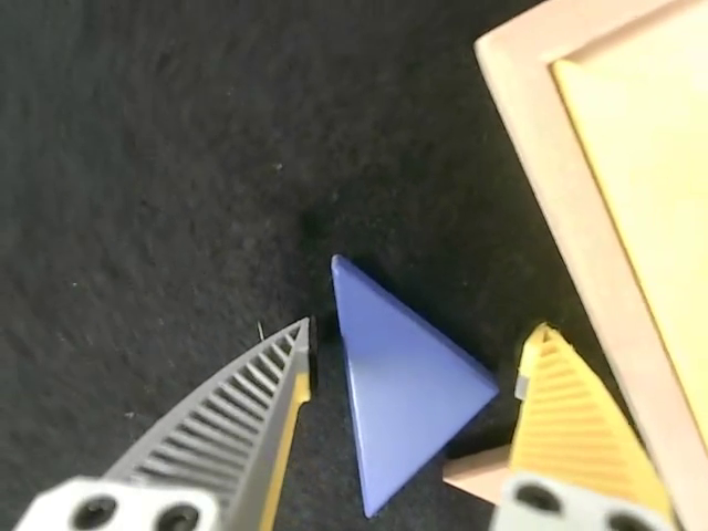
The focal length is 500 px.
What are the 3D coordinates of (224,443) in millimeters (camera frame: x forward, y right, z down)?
(88, -23, 31)

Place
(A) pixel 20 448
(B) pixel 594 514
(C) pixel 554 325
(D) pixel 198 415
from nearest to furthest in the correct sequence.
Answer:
(B) pixel 594 514
(D) pixel 198 415
(C) pixel 554 325
(A) pixel 20 448

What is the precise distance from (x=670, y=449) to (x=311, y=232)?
0.099 meters

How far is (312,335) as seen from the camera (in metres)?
0.120

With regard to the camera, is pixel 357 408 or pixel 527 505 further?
pixel 357 408

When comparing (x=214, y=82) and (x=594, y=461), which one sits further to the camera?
(x=214, y=82)

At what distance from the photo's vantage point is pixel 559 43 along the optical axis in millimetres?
101

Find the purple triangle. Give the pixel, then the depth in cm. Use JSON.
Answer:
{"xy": [393, 382], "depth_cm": 12.5}

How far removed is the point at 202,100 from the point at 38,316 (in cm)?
8.3

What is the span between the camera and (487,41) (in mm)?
102

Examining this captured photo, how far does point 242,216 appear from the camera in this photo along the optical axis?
0.418 feet

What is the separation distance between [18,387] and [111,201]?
0.235 ft

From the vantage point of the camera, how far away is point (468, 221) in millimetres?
116

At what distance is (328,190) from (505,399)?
68 mm

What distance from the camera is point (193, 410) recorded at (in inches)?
3.67

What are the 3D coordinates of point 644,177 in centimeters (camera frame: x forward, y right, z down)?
(10.6, 6.1, -1.9)

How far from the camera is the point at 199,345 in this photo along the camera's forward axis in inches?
5.46

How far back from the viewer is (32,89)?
13.2 centimetres
